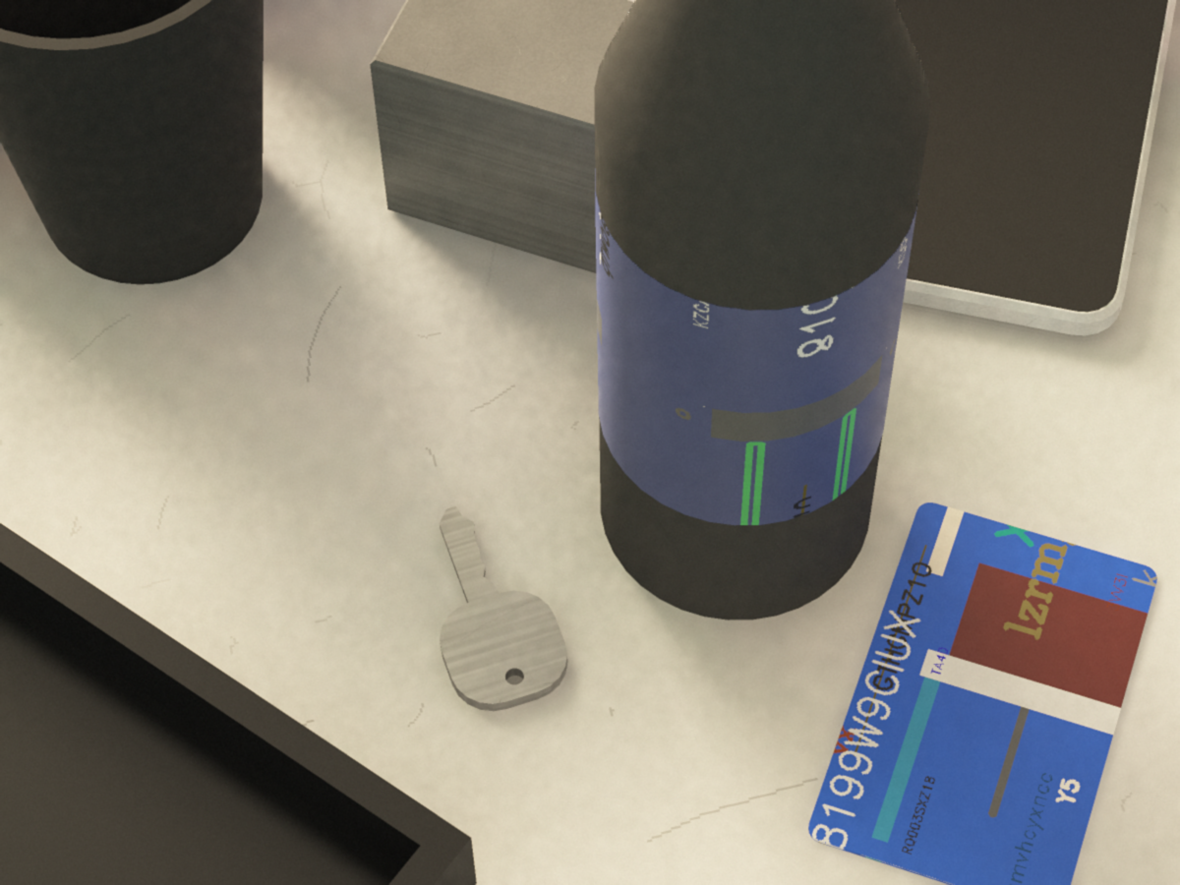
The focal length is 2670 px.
Operator: Work out how far the card at pixel 984,704 is from the camera's viewpoint.
(1) 128.1cm
(2) 56.3cm
(3) 84.9cm
Robot: 2
Operator: Work out how far the spot at 551,25 is from the camera's viewpoint.
(1) 6.1cm
(2) 59.6cm
(3) 27.9cm
(4) 13.1cm
Robot: 2
Operator: Work out how far the spot at 681,401 is from the camera's viewpoint.
(1) 36.0cm
(2) 50.9cm
Robot: 2
Operator: Work out how far the spot at 276,92 is from the camera's viewpoint.
(1) 31.5cm
(2) 15.1cm
(3) 136.8cm
(4) 65.6cm
Robot: 4
Operator: Work out how far the spot at 1004,148 is from the camera's viewpoint.
(1) 216.8cm
(2) 401.0cm
(3) 117.2cm
(4) 63.4cm
Robot: 4
Operator: Work out how far the key at pixel 496,632 is from the camera's viewpoint.
(1) 27.6cm
(2) 57.0cm
Robot: 2
